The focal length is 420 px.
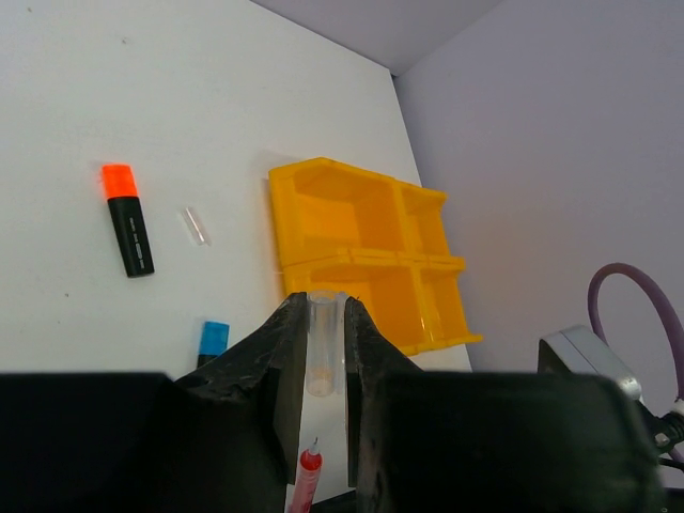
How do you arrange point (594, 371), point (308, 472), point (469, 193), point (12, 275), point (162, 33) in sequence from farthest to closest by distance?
point (469, 193) → point (162, 33) → point (12, 275) → point (594, 371) → point (308, 472)

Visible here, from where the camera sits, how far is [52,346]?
32.0 centimetres

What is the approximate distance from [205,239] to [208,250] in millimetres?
12

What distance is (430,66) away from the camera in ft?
2.717

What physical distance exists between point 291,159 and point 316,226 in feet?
0.318

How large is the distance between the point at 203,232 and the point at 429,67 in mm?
615

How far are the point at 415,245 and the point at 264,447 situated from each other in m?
0.663

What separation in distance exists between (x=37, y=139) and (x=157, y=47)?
0.183 m

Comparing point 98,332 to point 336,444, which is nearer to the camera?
point 98,332

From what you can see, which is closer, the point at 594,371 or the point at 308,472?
the point at 308,472

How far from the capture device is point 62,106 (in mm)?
375

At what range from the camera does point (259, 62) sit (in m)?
0.578

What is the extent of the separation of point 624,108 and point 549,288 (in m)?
0.292

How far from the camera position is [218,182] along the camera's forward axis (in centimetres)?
47.3

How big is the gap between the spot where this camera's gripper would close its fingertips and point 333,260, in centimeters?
31.5

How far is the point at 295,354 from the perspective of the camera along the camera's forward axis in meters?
0.105

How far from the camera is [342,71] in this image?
2.368 ft

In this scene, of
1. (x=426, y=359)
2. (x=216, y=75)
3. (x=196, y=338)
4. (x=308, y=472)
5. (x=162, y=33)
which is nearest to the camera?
(x=308, y=472)

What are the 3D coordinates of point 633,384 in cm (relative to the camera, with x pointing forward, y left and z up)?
(17.7, -12.4, -5.3)

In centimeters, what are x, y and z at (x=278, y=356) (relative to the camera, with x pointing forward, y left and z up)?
(9.1, 1.4, -2.1)

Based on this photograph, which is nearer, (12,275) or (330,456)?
(12,275)

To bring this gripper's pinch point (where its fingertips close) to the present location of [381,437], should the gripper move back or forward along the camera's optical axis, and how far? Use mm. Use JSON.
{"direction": "back", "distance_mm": 112}

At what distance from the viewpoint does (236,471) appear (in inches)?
2.37

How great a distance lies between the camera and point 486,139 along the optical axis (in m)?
0.757

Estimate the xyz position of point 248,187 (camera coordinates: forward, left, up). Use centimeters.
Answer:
(50.2, 11.2, 8.7)

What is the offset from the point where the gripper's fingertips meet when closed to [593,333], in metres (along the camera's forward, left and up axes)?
(0.050, -0.126, -0.019)

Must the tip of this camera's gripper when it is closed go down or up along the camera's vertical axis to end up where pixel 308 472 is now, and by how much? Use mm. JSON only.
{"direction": "down", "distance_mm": 66}
